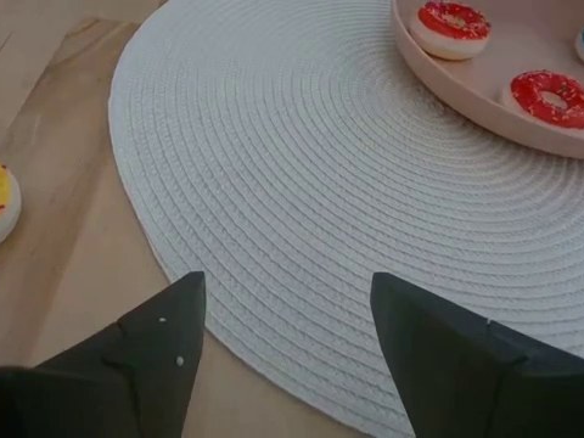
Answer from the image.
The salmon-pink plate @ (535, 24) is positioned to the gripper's right.
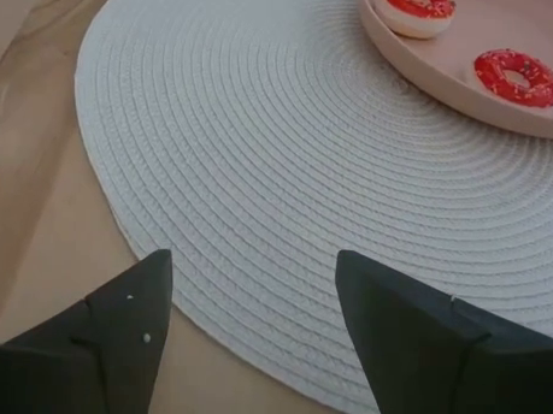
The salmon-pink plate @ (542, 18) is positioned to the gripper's right.
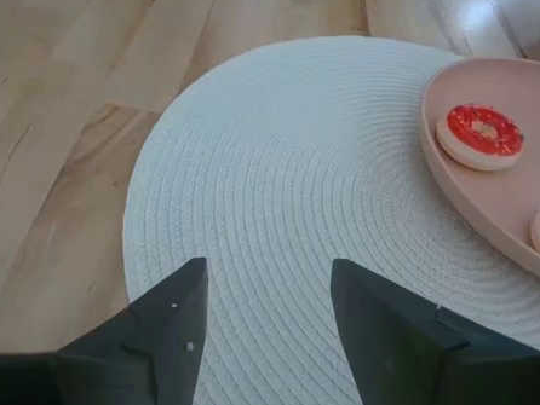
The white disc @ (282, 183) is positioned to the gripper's right.
